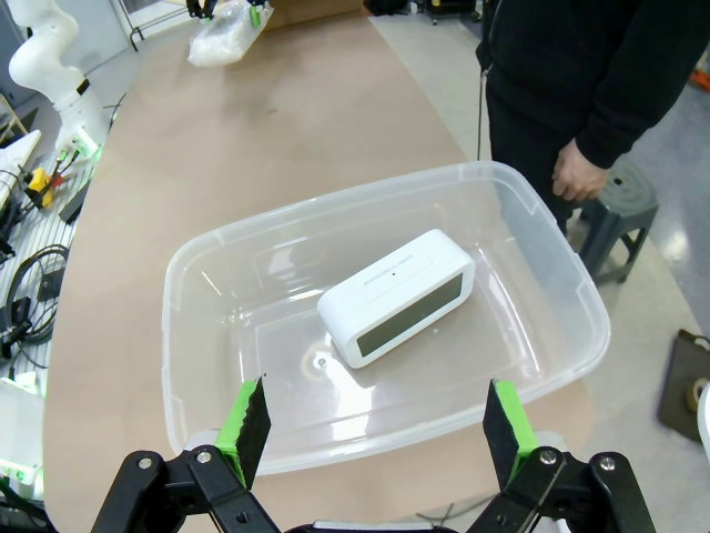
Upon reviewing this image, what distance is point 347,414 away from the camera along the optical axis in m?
0.343

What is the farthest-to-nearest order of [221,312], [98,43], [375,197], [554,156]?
[98,43]
[554,156]
[221,312]
[375,197]

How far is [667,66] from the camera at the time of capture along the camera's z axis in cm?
32.2

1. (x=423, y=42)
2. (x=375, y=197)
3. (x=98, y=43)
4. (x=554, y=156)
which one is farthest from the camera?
(x=98, y=43)

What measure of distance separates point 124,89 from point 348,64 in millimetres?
2771

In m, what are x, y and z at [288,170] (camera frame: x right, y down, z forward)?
(-0.089, -0.142, 0.525)

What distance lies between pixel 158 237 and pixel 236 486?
489 millimetres

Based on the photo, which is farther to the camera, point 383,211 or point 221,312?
point 221,312

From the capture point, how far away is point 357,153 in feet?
1.723

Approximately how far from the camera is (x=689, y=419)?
970 mm

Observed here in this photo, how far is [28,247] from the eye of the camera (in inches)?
30.26

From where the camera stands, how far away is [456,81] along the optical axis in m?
2.053

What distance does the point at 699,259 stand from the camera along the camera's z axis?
4.305 ft

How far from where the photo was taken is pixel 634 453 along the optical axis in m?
0.985

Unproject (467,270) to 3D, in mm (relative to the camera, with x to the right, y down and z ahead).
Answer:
(96, -5, 336)

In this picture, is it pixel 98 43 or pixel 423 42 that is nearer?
pixel 423 42

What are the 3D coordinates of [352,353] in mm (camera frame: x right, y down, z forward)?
(-3, 63, 328)

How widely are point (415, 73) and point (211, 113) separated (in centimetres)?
183.1

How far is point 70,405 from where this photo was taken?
37.4cm

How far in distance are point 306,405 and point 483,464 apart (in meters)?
0.164

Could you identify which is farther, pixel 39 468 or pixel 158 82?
pixel 158 82

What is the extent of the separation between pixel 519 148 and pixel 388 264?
0.459 metres

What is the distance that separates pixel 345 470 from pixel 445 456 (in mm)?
85
